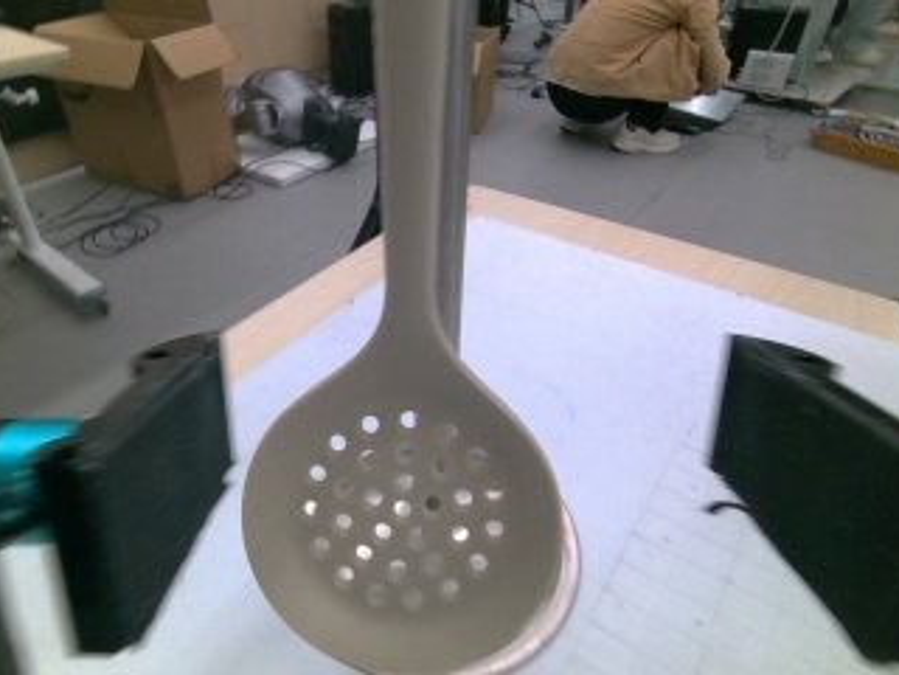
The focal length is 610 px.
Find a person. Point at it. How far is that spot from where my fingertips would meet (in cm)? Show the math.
Where the fingertips would meet: pixel (462, 377), depth ≈ 11.4 cm
Person: pixel (636, 66), depth ≈ 219.1 cm
Ahead = object depth - fingertip depth = 219.1 - 11.4 = 207.7 cm
Right of the fingertips ≈ 80.5 cm
Down from the fingertips ≈ -98.6 cm
Distance = sqrt(ahead^2 + right^2 + down^2) = sqrt(207.7^2 + 80.5^2 + (-98.6)^2) = 243.6 cm
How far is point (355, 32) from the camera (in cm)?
283.3
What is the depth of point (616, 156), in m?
2.438
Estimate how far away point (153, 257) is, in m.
1.814
